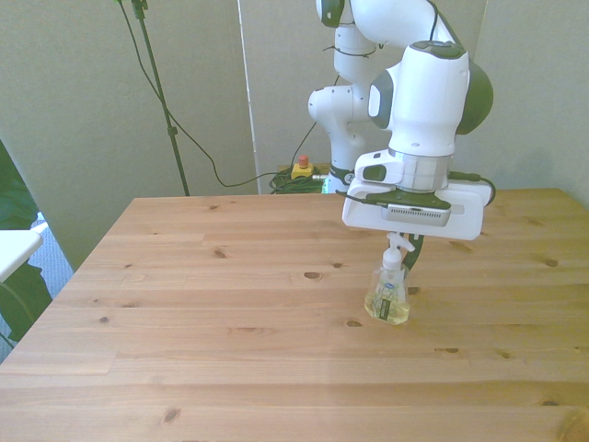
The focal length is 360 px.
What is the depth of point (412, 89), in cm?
43.5
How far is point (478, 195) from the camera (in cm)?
48.8
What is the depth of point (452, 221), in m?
0.511
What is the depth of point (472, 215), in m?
0.500
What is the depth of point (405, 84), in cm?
44.2
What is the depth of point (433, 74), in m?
0.419
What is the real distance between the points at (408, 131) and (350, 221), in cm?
15.8
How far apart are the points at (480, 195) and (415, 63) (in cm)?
19.6
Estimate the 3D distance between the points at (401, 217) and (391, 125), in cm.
13.2
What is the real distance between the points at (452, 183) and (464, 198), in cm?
2.6
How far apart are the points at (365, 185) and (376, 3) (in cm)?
33.3
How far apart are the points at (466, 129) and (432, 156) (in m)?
0.123
